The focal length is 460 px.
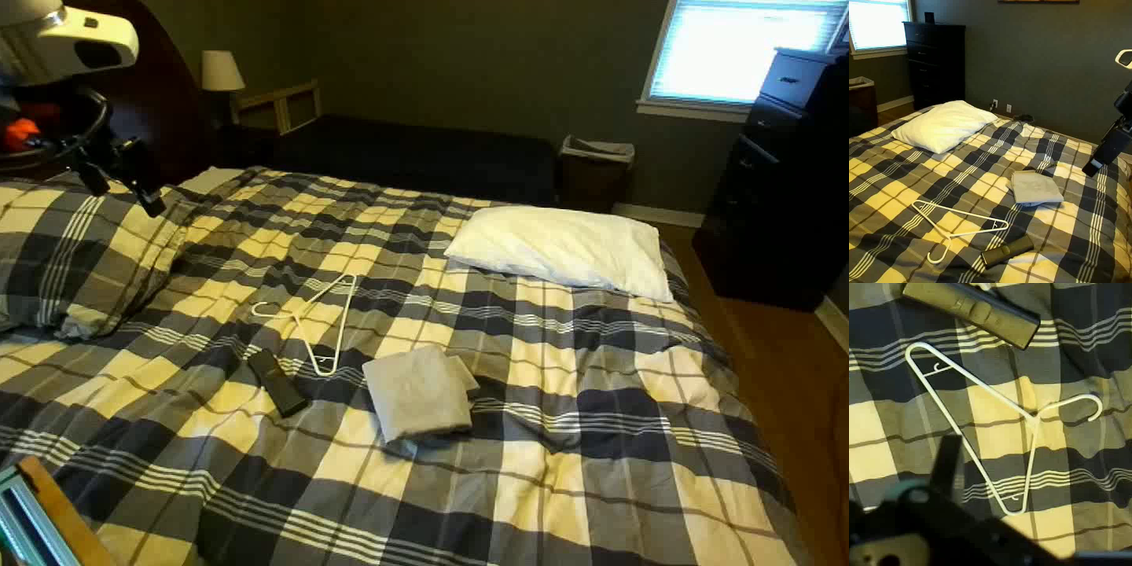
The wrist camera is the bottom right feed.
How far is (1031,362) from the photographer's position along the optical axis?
680 millimetres

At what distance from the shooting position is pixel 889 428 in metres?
0.730

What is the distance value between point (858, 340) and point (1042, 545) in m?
0.583

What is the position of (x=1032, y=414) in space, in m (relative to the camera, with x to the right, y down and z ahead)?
(0.068, -0.016, 0.745)

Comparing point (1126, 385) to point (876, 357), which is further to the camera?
point (1126, 385)

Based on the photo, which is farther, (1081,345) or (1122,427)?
(1122,427)

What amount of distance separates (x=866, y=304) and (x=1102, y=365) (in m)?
0.358

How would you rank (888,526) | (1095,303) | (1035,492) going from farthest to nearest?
(1035,492), (1095,303), (888,526)

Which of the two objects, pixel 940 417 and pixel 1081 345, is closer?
pixel 1081 345

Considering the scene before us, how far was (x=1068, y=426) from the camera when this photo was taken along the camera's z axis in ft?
2.545

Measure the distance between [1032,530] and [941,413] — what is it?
357 mm

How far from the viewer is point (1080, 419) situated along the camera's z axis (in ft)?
2.514

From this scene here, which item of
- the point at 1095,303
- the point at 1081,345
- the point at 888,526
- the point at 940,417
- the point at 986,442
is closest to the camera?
the point at 888,526

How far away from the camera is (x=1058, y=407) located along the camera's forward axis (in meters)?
0.743

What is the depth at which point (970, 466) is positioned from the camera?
81.6cm

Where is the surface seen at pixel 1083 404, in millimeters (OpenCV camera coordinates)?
(152, -33, 746)

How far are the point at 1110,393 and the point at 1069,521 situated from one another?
31.7 centimetres

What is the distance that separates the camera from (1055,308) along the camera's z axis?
0.624 metres

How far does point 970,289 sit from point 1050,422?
0.275m

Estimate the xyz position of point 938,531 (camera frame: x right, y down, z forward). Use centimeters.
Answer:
(-1.1, 2.3, 10.0)

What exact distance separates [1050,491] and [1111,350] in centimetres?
31.4

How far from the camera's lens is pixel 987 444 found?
785mm

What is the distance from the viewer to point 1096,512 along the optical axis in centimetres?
92.3
